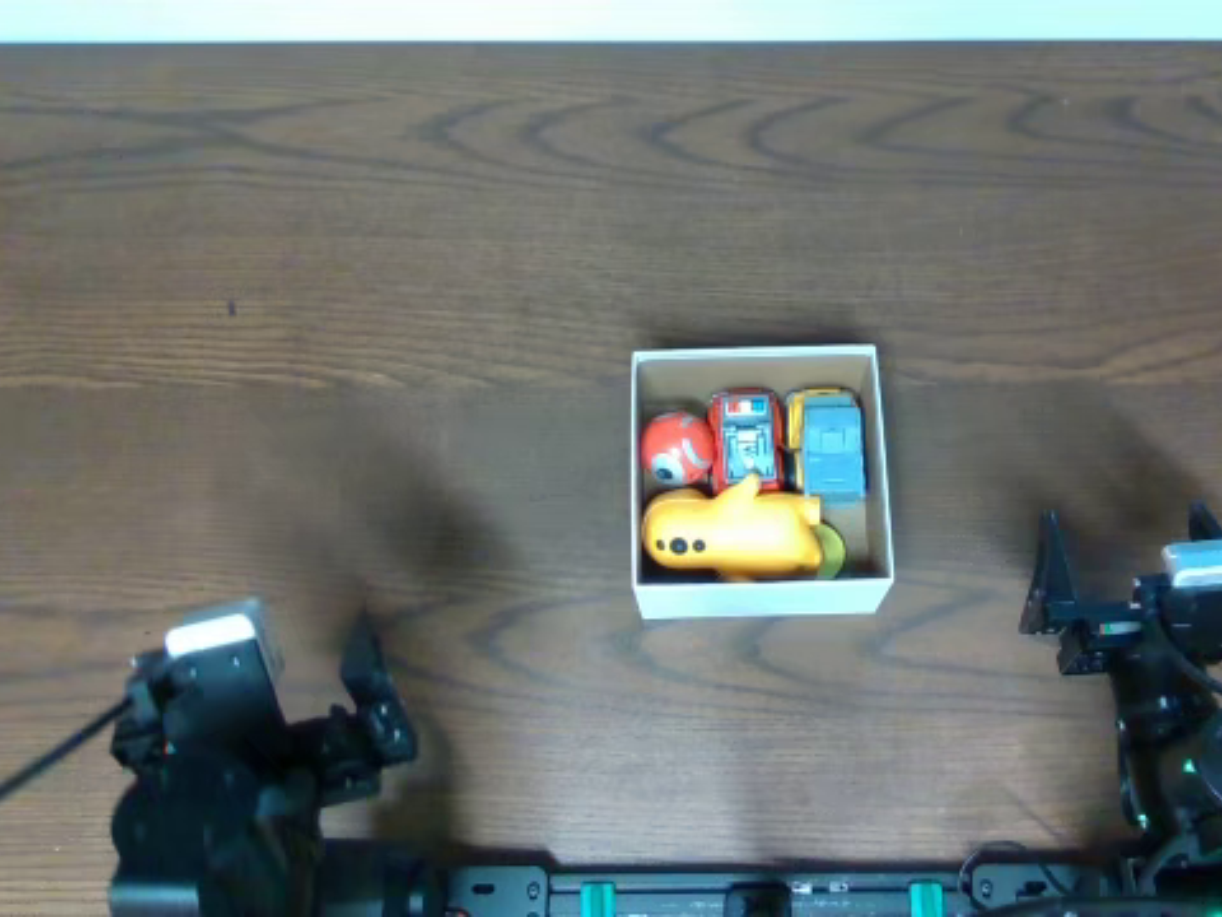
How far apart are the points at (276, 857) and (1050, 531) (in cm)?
49.2
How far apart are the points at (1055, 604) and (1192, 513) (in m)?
0.13
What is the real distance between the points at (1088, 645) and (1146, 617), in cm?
3.9
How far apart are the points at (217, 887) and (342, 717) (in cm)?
12.8
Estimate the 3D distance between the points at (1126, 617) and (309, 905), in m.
0.48
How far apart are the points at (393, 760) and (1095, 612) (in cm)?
41.4
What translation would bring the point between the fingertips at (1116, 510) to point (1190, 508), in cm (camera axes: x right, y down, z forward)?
4.7, -0.2, -0.3
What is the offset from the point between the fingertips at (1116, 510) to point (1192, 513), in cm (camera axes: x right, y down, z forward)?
4.7, 0.1, -0.6
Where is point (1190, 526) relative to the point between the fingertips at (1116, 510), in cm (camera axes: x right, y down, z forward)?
4.8, 1.0, -0.1
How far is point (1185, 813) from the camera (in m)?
0.63
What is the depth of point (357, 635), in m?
0.63
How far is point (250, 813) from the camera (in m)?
0.46
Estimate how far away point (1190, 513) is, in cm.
75.9
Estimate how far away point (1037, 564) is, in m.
0.76
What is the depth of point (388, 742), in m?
0.61
